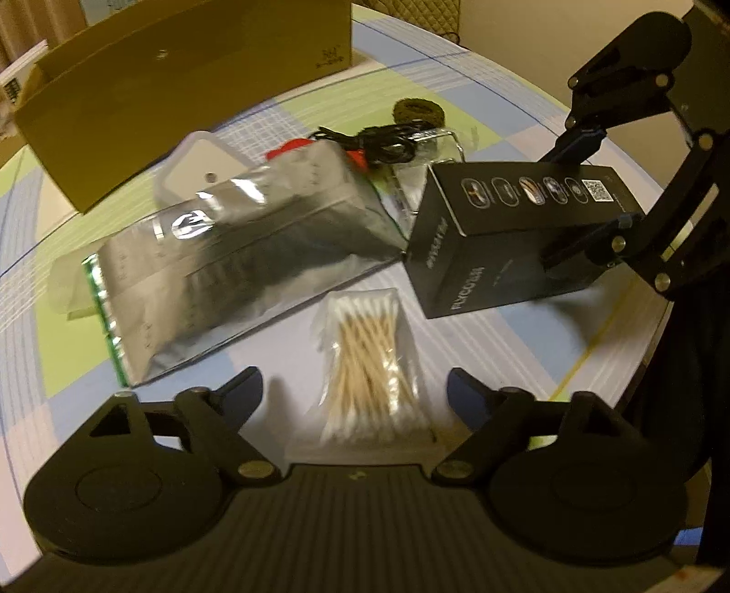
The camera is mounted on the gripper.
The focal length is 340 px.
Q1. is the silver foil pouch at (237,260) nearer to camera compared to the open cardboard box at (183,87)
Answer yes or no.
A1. yes

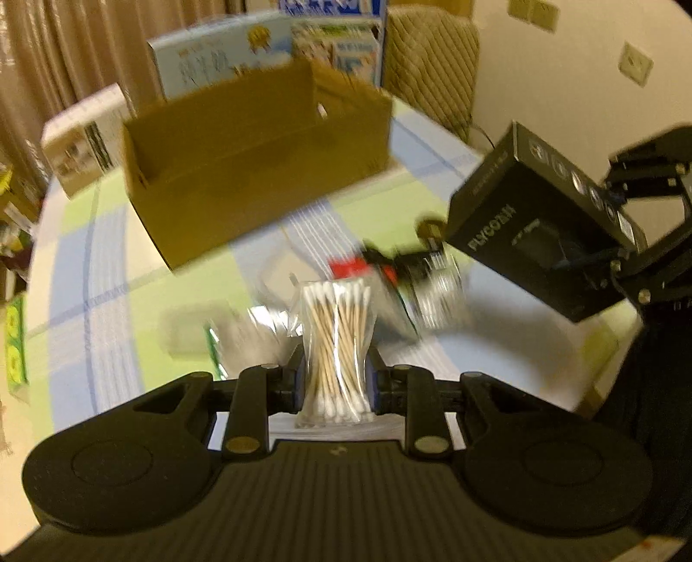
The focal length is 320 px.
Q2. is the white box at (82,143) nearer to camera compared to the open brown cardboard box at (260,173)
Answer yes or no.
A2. no

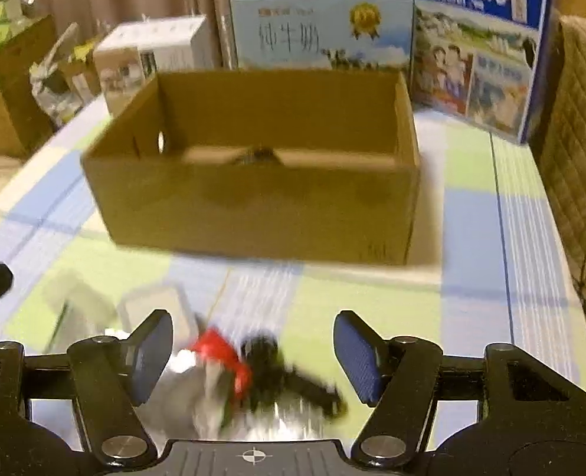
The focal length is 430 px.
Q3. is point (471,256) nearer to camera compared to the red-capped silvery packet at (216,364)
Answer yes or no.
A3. no

